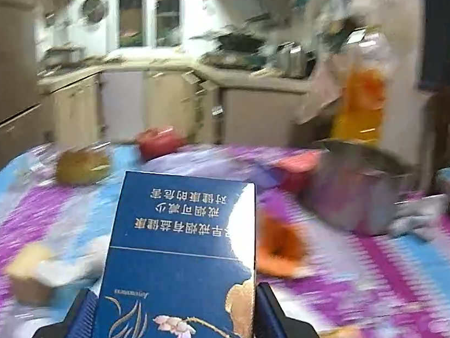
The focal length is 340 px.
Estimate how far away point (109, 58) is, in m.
2.945
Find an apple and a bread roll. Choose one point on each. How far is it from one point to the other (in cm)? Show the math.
Apple: pixel (156, 143), depth ≈ 51.6 cm
Bread roll: pixel (82, 167), depth ≈ 49.6 cm
Offset across the image ≈ 11.9 cm
Depth offset = 51.6 - 49.6 = 2.0 cm
Total distance = √(offset across the image² + depth offset²) = √(11.9² + 2.0²) = 12.1 cm
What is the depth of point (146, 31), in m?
3.059
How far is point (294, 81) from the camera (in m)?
1.495
